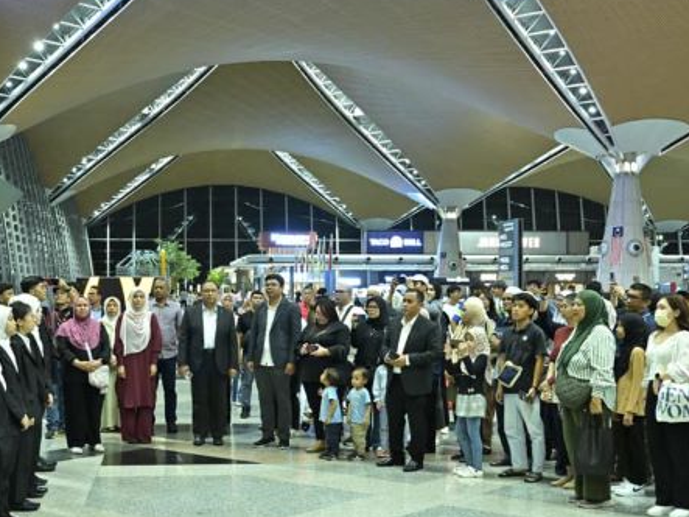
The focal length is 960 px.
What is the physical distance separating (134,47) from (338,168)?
25.8m

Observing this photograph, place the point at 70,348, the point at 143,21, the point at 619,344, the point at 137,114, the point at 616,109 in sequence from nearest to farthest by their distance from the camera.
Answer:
the point at 619,344 → the point at 70,348 → the point at 143,21 → the point at 616,109 → the point at 137,114

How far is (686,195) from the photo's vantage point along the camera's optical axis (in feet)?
165

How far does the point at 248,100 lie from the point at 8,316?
3010 cm

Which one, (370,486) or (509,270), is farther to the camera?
(509,270)

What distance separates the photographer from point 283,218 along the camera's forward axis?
51.9 m

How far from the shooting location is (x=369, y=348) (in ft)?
32.5

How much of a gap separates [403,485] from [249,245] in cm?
4258

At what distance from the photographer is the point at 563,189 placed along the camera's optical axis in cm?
5139

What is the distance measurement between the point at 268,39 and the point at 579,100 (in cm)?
918

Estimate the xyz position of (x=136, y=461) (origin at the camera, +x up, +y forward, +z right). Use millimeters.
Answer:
(-2065, 9482, -2122)

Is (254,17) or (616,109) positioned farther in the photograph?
(616,109)

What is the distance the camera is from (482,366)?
8979mm

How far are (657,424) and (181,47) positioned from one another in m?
19.3

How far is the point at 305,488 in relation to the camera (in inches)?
321

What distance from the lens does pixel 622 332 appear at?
26.2 feet

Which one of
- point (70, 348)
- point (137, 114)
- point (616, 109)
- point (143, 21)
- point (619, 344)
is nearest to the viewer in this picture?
point (619, 344)

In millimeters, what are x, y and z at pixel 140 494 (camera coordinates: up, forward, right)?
(-1963, 7755, -1698)

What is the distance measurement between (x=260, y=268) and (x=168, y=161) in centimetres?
2051

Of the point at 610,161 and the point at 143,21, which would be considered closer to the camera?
the point at 143,21

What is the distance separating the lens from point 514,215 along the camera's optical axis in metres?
53.2

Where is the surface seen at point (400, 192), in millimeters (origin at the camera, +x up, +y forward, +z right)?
(3058, 45657, 2524)

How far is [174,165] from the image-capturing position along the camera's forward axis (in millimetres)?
47583
